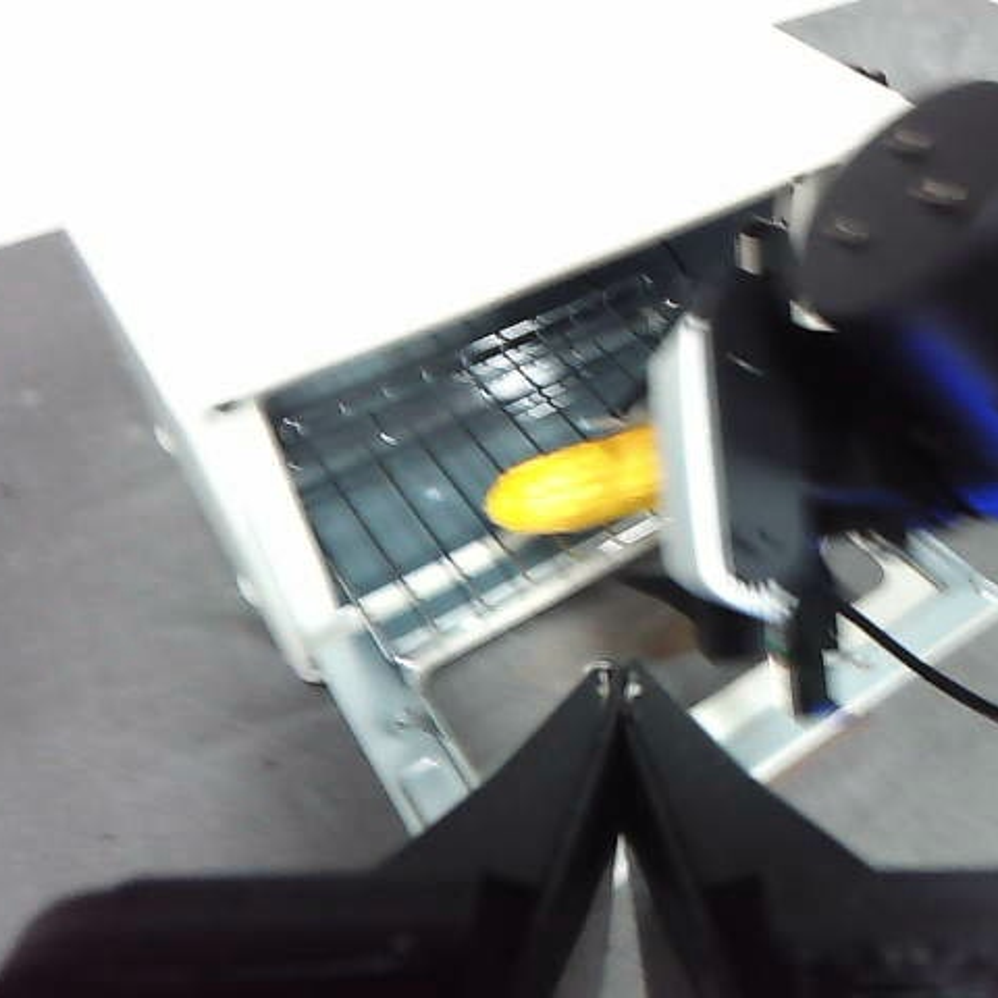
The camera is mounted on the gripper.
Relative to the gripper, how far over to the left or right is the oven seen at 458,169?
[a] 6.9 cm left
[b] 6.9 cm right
[a]
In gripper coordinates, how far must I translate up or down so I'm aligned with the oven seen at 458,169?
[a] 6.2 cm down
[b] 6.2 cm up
[b]
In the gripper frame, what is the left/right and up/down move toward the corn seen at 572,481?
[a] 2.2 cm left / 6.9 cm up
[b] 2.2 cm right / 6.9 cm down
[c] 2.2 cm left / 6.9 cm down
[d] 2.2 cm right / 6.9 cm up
[c]
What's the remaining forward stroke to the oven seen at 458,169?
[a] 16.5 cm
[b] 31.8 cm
[b]
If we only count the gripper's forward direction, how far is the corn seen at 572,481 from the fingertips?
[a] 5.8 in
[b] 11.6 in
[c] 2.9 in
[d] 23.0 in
[b]
